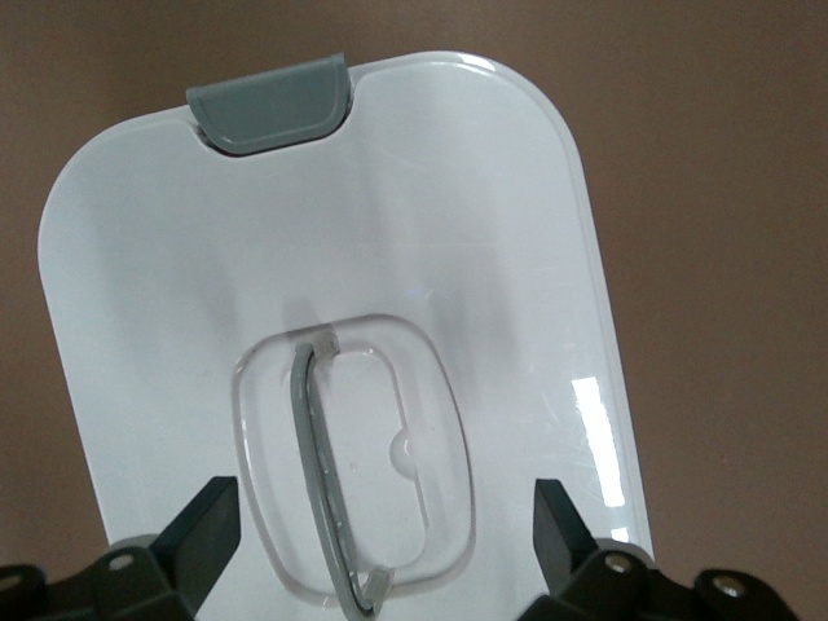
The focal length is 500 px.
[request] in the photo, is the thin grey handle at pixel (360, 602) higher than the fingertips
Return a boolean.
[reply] false
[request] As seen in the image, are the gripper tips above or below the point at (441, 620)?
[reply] above
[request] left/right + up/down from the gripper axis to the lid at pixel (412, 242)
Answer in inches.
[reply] right by 0.3; up by 3.5
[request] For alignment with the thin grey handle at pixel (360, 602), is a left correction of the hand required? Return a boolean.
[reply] true
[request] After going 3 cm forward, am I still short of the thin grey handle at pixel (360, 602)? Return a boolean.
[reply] true
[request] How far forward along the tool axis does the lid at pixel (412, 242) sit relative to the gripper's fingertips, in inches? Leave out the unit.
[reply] 1.9
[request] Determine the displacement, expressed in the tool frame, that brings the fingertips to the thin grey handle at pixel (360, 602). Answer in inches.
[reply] left by 0.6; down by 2.5; forward by 1.7
